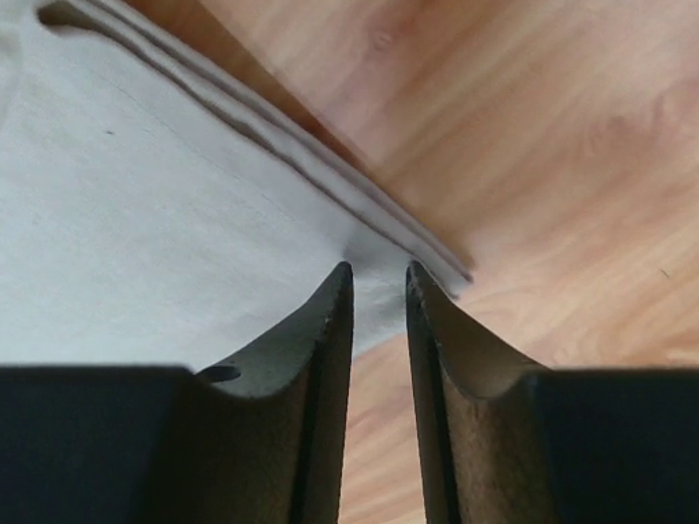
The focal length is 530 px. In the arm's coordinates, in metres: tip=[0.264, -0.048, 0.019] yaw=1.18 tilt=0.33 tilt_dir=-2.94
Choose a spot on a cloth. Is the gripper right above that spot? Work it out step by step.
Cloth: at (148, 216)
Where the gripper would land: (383, 269)
Gap right in the image ≈ -0.071 m
Gap up in the image ≈ 0.011 m
Image right, in the arm's axes = (cos(yaw), sin(yaw)) = (cos(1.18), sin(1.18)) = (0.381, 0.925)
Image up, in the arm's axes = (-sin(yaw), cos(yaw)) = (-0.925, 0.381)
Move = gap right × image right + gap up × image up = -0.071 × (0.381, 0.925) + 0.011 × (-0.925, 0.381) = (-0.037, -0.061) m
Target = tip + move = (0.264, -0.048) + (-0.037, -0.061) = (0.227, -0.109) m
Length of the move = √((-0.037)² + (-0.061)²) = 0.071 m
Lined up (within 0.02 m)? 0.071 ≥ 0.02, so no
